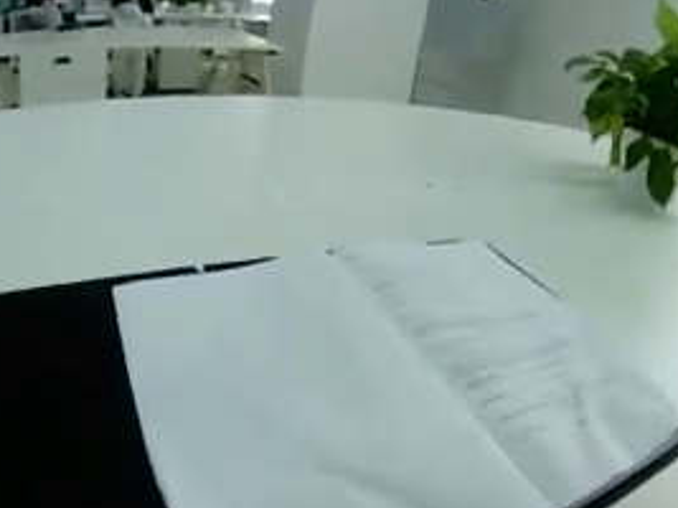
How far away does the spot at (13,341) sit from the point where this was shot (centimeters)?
Looks like 31.9 cm.
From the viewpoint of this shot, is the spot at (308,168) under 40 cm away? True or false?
false
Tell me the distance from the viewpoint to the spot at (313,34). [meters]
Approximately 2.765 m.
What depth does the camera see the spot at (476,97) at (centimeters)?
The camera is 343.0 cm from the spot at (476,97).
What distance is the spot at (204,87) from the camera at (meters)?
4.712 m from the camera.
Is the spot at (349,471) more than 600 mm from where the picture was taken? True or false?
false
